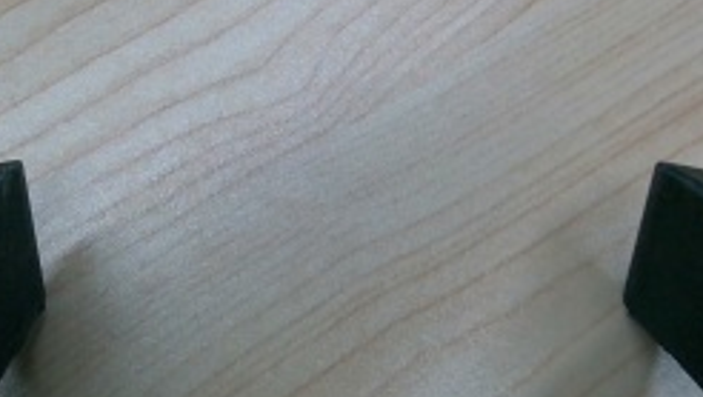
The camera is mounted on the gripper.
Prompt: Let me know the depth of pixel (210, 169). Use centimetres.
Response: 10.3 centimetres.

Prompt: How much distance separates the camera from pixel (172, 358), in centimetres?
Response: 9.1 centimetres.

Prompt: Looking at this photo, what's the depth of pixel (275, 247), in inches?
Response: 3.9 inches.

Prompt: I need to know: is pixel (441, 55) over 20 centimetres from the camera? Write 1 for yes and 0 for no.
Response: 0

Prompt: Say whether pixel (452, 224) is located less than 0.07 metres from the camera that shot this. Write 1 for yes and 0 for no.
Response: 0

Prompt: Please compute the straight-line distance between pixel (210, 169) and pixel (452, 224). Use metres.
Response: 0.041 metres.

